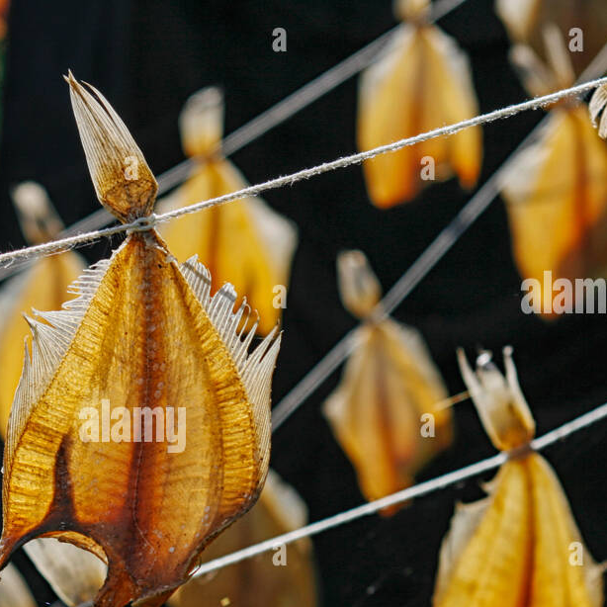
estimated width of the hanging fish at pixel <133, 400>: 11 cm
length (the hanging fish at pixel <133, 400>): 22 cm
